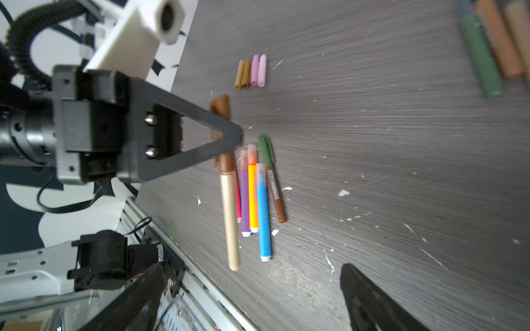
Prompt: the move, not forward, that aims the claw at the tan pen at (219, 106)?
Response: Needs 24mm left and 62mm up to point at the tan pen at (219, 106).

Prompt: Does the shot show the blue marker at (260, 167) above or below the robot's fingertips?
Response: In the shot, the blue marker at (260, 167) is above the robot's fingertips.

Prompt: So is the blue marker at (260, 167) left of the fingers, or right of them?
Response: The answer is right.

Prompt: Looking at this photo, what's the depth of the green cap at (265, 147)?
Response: 294mm or so.

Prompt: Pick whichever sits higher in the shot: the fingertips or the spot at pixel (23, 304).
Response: The fingertips are higher in the shot.

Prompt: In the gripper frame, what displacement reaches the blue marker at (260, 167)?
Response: In the gripper's own frame, the offset from the fingertips to the blue marker at (260, 167) is 13mm right, 44mm down and 199mm forward.

